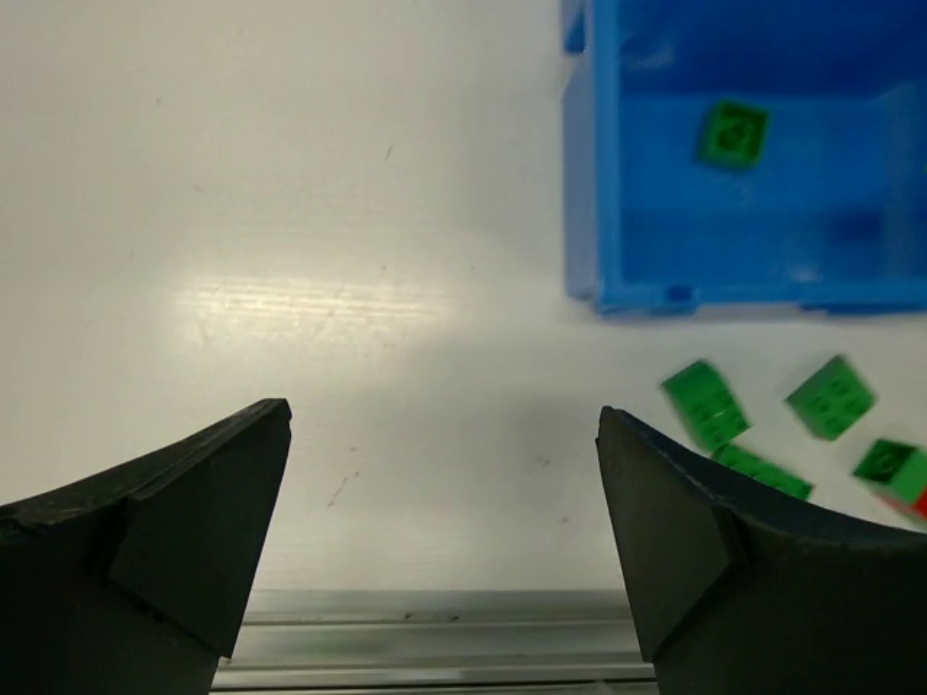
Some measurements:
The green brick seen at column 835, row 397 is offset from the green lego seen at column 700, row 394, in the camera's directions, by 8.5 centimeters right, 0.2 centimeters down and 0.4 centimeters forward.
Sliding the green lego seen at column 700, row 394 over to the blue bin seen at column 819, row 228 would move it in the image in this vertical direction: up.
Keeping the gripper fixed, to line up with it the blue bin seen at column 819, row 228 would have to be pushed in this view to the left.
